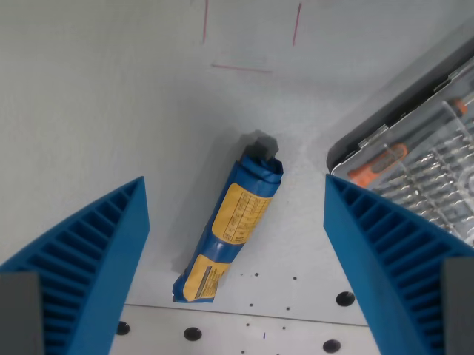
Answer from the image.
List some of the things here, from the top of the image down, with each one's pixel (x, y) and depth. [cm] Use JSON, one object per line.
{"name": "clear plastic toolbox", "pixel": [422, 161], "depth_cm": 34.9}
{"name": "orange screwdriver", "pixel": [363, 176], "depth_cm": 35.0}
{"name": "blue yellow tube", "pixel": [251, 185], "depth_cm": 33.8}

